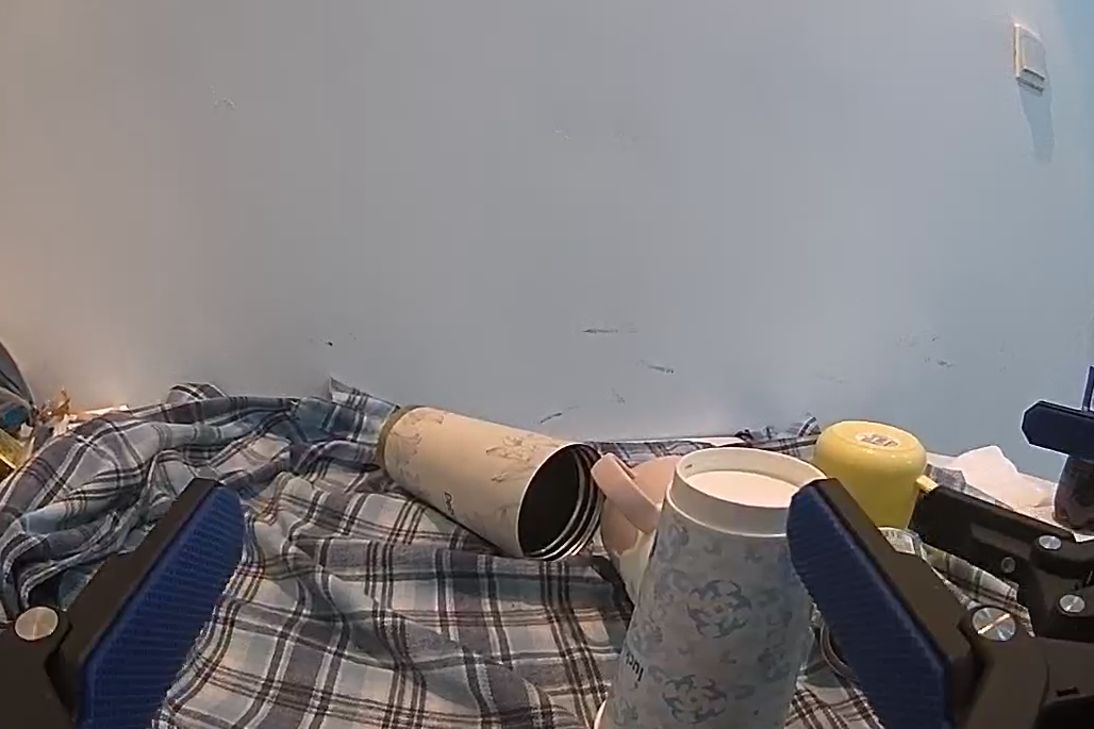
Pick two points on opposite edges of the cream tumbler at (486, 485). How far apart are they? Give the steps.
Real span ≈ 7.5 cm
Endpoints: (474, 535), (502, 425)
Span in the image = √((502 − 474)² + (535 − 425)²) = 114 px
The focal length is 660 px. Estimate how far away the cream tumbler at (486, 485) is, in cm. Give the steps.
Depth = focal length × real span ÷ span in the image = 660 × 7.5 ÷ 114 = 43.4 cm
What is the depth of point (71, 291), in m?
0.516
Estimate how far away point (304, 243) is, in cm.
56.3
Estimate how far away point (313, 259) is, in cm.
56.7
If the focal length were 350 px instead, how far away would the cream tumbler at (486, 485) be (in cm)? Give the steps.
Depth = focal length × real span ÷ span in the image = 350 × 7.5 ÷ 114 = 23.0 cm
